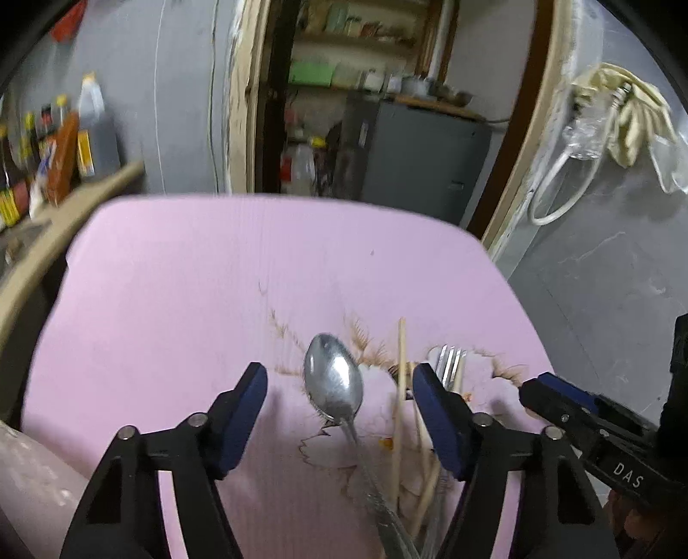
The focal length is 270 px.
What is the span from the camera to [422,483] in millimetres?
125

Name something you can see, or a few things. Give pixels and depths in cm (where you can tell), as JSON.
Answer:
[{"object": "open doorway", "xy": [366, 108], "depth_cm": 78.9}, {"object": "grey wall", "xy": [624, 258]}, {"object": "pink flowered cloth", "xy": [194, 301], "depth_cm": 18.7}, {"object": "counter", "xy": [86, 189]}, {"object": "metal fork", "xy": [449, 366], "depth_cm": 18.8}, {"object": "metal spoon", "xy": [334, 383], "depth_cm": 15.6}]

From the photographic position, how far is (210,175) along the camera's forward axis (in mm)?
472

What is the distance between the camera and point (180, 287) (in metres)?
0.189

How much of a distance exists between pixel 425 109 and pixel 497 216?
17.87 inches

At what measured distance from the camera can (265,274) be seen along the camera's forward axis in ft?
0.712

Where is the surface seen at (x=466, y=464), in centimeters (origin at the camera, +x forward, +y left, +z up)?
(6.0, -3.7, -4.8)

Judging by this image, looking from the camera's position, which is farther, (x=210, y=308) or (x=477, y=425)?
(x=210, y=308)

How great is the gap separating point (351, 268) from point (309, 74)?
1.530 meters

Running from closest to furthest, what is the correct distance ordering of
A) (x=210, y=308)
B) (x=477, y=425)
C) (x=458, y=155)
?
1. (x=477, y=425)
2. (x=210, y=308)
3. (x=458, y=155)

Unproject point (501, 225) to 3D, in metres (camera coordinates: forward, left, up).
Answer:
(0.639, -0.464, 0.214)

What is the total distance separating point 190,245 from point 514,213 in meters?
0.753

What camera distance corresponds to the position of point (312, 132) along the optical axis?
1481 mm

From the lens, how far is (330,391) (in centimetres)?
15.4

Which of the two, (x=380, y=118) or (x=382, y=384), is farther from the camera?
(x=380, y=118)

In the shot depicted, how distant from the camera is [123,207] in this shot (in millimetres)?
199

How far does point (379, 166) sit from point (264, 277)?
78.8 centimetres

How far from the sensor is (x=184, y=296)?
0.186 m
